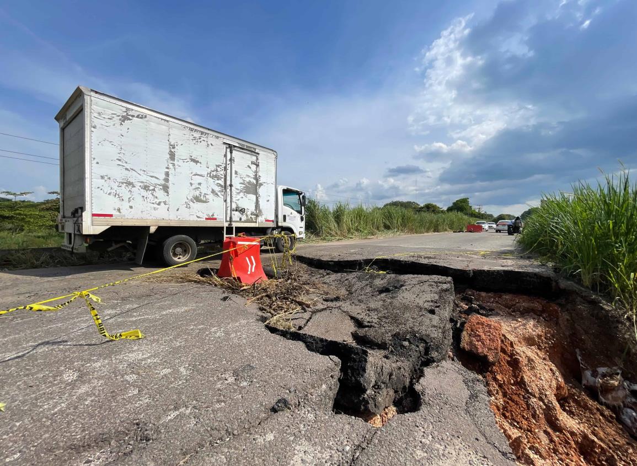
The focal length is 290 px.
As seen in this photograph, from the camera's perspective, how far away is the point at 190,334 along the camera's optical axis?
240cm

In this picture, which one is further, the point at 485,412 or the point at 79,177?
the point at 79,177

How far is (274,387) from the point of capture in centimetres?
167

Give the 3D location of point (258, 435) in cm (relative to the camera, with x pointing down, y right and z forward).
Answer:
(93, -27, 134)

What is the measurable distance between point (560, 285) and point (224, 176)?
657 centimetres

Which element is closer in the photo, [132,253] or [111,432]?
[111,432]

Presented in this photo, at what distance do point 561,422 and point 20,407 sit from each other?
354 centimetres

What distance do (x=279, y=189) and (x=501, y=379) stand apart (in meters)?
7.30

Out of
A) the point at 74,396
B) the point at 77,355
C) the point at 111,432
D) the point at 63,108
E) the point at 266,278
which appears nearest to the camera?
the point at 111,432

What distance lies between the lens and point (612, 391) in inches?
103

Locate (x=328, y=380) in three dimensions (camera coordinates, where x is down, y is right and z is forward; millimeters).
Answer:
(905, 61, 1800)

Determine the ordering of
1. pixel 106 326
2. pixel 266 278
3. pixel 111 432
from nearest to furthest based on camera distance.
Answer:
pixel 111 432 → pixel 106 326 → pixel 266 278

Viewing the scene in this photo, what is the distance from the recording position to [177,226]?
636 centimetres

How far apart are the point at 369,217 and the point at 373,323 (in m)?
15.8

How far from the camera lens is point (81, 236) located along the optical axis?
5.33m

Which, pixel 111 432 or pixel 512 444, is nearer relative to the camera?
pixel 111 432

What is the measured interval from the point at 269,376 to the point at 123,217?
16.9 ft

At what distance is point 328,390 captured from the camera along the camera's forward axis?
1.75 m

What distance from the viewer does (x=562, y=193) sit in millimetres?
5746

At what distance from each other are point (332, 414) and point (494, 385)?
158 centimetres

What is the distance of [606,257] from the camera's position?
3.32 meters

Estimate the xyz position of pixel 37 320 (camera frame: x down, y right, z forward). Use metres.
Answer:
(0.83, -2.67, 2.78)

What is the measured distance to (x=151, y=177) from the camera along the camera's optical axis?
19.2ft
